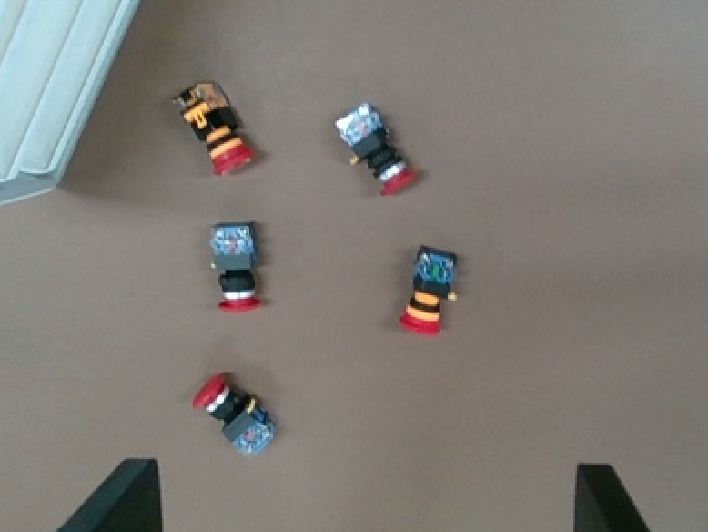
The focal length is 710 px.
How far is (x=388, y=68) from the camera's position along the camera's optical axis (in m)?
0.609

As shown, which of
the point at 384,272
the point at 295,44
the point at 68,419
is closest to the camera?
the point at 295,44

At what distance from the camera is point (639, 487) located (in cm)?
69.3

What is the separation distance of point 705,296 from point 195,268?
478mm

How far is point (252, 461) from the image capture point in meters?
0.706

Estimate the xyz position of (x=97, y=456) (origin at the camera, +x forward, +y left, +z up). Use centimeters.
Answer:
(71.2, 24.8, -18.4)

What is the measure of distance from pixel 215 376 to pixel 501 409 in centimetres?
27.5

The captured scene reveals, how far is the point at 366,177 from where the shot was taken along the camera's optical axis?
0.633 meters

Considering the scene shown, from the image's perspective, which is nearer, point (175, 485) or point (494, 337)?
point (494, 337)

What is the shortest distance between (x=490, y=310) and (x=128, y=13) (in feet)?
1.349

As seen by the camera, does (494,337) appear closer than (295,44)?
No

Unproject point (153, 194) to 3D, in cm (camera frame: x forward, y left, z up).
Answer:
(64.7, 17.8, 6.5)

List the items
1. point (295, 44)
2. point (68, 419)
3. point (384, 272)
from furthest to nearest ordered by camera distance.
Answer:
point (68, 419) > point (384, 272) > point (295, 44)

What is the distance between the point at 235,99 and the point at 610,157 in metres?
0.338

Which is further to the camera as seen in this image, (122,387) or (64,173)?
(122,387)

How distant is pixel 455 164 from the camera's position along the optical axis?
626 millimetres

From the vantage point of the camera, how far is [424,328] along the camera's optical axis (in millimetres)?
632

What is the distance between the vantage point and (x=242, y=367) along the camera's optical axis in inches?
26.89

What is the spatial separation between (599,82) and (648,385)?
0.293 meters

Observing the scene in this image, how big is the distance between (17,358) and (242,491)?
0.815ft

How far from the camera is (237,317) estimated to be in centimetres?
67.2

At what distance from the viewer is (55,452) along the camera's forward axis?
713mm

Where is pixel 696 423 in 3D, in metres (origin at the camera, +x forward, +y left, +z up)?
(0.674, -0.337, -0.155)
